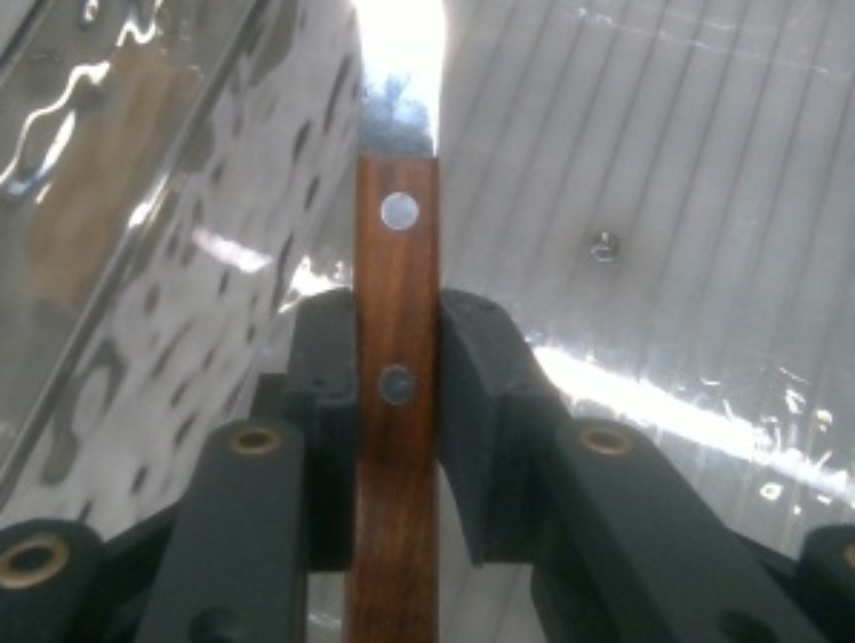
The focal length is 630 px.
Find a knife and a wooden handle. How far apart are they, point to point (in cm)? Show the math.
Knife: pixel (397, 443), depth ~ 8.7 cm
Wooden handle: pixel (394, 575), depth ~ 8.6 cm
Gap across the image ~ 1.8 cm
Depth gap = 8.7 - 8.6 = 0.1 cm
Total distance = sqrt(gap across the image**2 + depth gap**2) = sqrt(1.8**2 + 0.1**2) = 1.8 cm
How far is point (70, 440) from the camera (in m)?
0.107
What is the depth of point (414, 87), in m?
0.088
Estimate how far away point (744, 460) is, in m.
0.145
